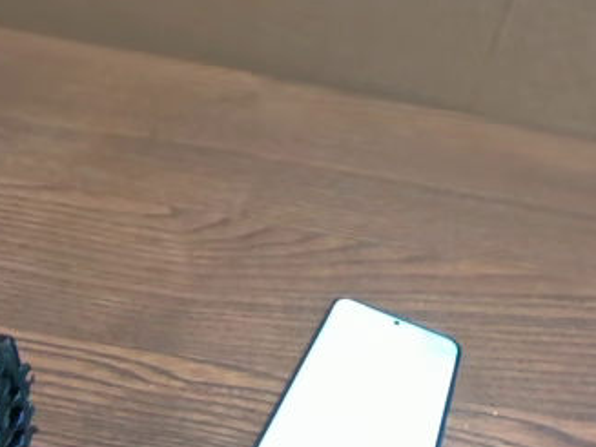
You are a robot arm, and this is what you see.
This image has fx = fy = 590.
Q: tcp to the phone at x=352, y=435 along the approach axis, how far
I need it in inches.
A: 4.5
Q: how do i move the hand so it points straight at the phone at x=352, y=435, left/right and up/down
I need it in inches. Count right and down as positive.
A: (0.8, 6.1)
